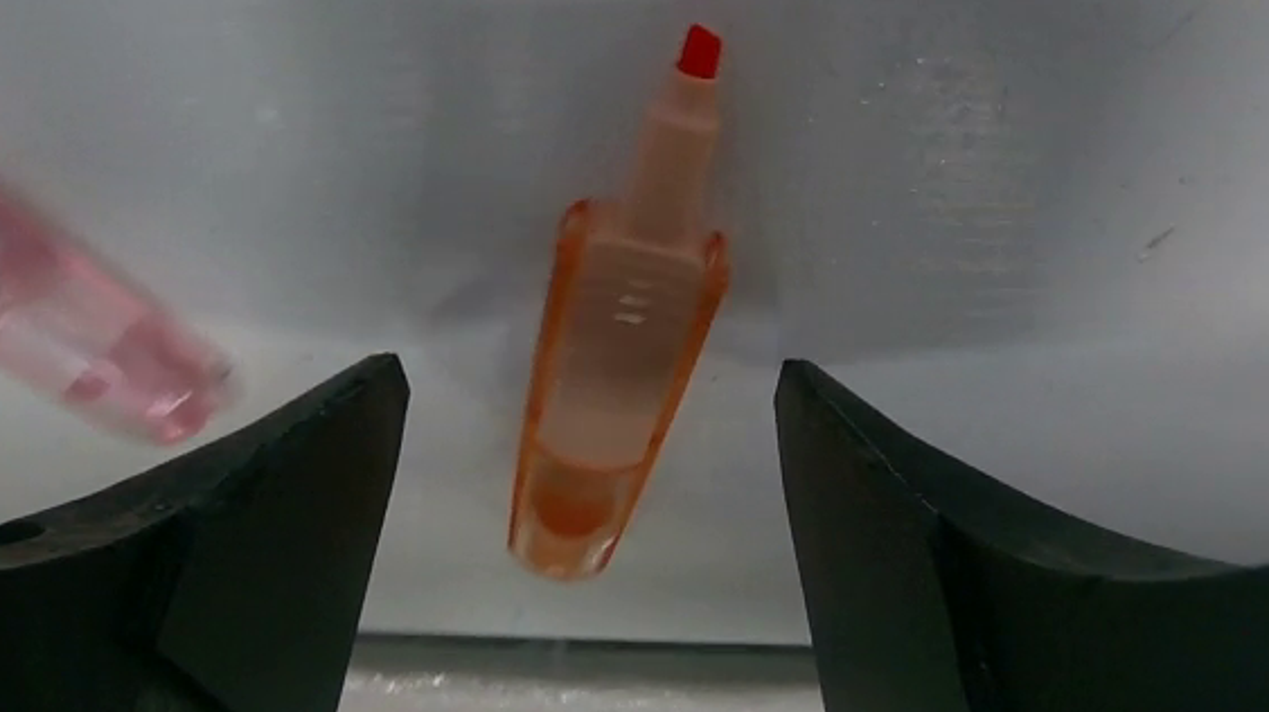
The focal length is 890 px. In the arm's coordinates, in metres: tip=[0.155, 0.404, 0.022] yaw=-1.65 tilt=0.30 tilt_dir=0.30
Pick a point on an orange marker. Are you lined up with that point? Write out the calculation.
Orange marker: at (620, 343)
Spot straight below the gripper: (586, 381)
Error right in the image ≈ 0.006 m
Error up in the image ≈ 0.012 m
Image right, in the arm's axes = (cos(yaw), sin(yaw)) = (cos(-1.65), sin(-1.65)) = (-0.079, -0.997)
Image up, in the arm's axes = (-sin(yaw), cos(yaw)) = (0.997, -0.079)
Move = error right · image right + error up · image up = 0.006 · (-0.079, -0.997) + 0.012 · (0.997, -0.079) = (0.011, -0.007) m
Goal = tip + move = (0.155, 0.404) + (0.011, -0.007) = (0.166, 0.397) m
Distance to move = √(0.011² + (-0.007)²) = 0.013 m
Lined up (within 0.02 m)? 0.013 < 0.02, so yes
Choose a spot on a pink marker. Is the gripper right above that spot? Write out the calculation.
Pink marker: at (39, 309)
Spot straight below the gripper: (586, 381)
Error right in the image ≈ -0.093 m
Error up in the image ≈ 0.011 m
Image right, in the arm's axes = (cos(yaw), sin(yaw)) = (cos(-1.65), sin(-1.65)) = (-0.079, -0.997)
Image up, in the arm's axes = (-sin(yaw), cos(yaw)) = (0.997, -0.079)
Move = error right · image right + error up · image up = -0.093 · (-0.079, -0.997) + 0.011 · (0.997, -0.079) = (0.018, 0.092) m
Goal = tip + move = (0.155, 0.404) + (0.018, 0.092) = (0.173, 0.496) m
Distance to move = √(0.018² + 0.092²) = 0.094 m
Lined up (within 0.02 m)? 0.094 ≥ 0.02, so no
